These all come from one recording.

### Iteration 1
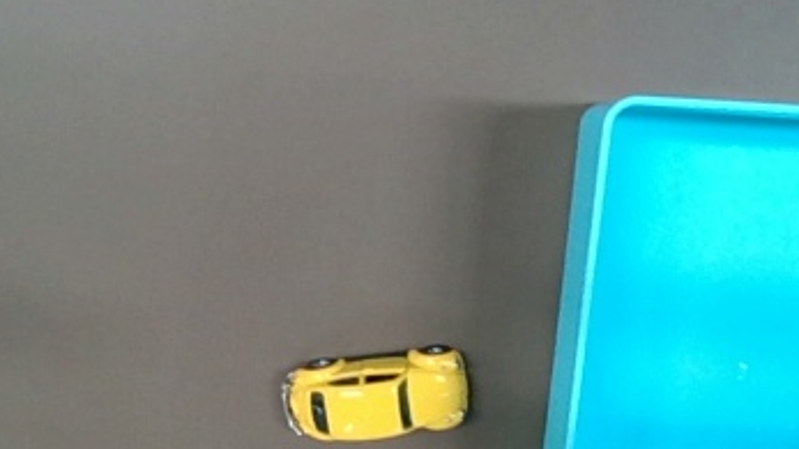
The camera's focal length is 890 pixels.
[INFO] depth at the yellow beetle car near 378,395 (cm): 50.2
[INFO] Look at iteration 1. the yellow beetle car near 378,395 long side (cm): 10.7
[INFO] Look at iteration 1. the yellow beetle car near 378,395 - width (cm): 4.6

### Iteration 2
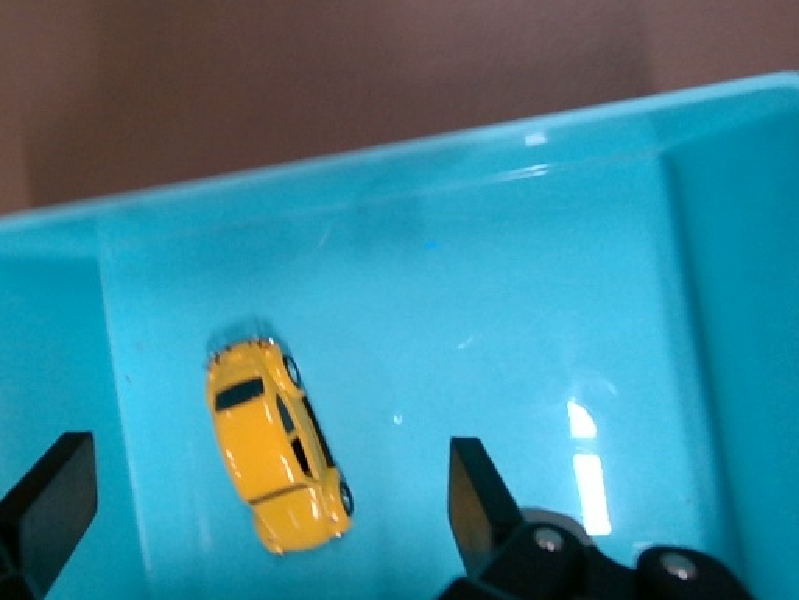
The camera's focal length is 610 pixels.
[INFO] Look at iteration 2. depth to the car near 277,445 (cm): 28.7
